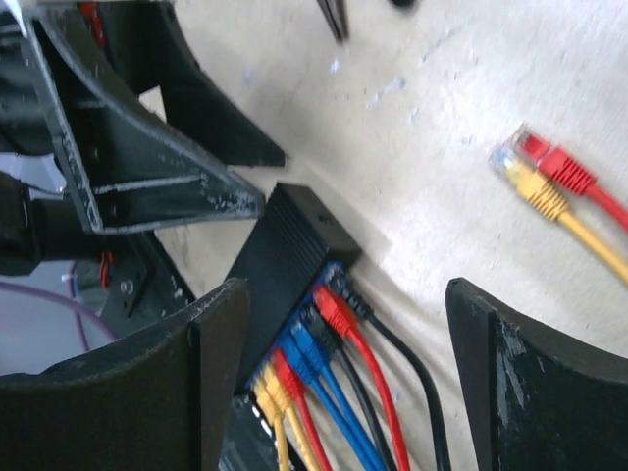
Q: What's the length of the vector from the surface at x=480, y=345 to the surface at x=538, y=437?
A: ~34 millimeters
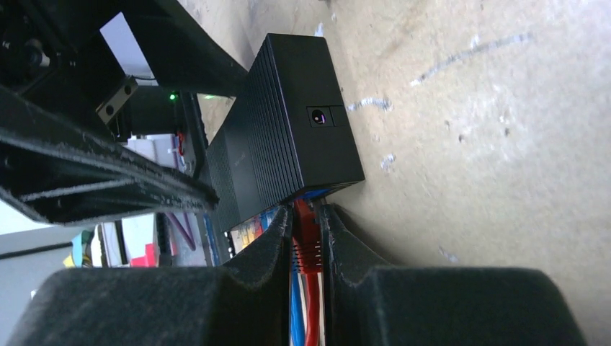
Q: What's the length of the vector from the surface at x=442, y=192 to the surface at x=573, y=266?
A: ~36 millimeters
